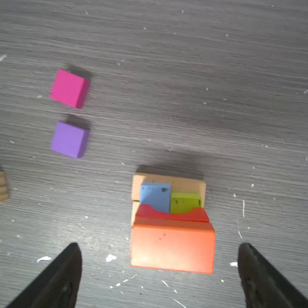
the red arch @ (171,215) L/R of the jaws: right
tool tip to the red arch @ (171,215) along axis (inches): 2
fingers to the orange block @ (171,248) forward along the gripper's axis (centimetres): 3
